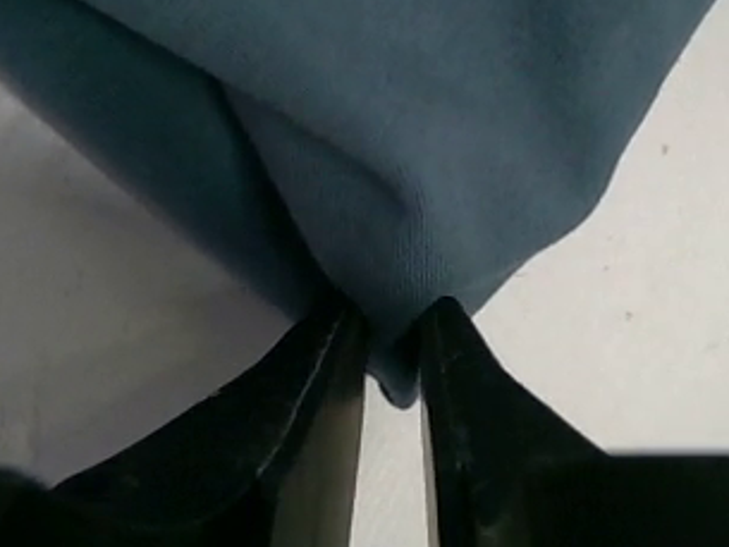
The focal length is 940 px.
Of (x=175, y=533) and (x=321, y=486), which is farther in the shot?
(x=321, y=486)

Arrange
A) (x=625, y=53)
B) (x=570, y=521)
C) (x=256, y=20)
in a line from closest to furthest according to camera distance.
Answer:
(x=570, y=521), (x=256, y=20), (x=625, y=53)

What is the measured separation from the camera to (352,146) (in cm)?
12.2

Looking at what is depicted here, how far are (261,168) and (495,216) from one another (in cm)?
3.9

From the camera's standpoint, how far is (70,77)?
0.375 feet

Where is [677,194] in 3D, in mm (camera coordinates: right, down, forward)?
(73, -18, 214)

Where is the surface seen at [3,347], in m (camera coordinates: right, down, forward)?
(-0.046, 0.009, 0.124)

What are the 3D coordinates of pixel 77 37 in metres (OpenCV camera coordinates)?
(-0.034, -0.028, 0.112)

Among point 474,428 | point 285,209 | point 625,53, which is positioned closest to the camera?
point 474,428

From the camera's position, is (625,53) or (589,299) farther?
(589,299)

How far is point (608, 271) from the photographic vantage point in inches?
8.06

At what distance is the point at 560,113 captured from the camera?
0.505 feet

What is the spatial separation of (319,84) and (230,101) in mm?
12

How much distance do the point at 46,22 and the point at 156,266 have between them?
0.04m

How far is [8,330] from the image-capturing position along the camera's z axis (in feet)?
0.41

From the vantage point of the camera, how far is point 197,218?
13.1 cm

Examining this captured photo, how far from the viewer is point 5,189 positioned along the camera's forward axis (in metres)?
0.12

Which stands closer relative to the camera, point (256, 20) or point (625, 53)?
point (256, 20)

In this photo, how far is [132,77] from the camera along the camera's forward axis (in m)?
0.12

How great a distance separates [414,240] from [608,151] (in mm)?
53

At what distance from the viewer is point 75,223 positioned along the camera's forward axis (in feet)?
0.41

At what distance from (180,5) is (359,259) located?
44mm

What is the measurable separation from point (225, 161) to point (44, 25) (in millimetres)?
29
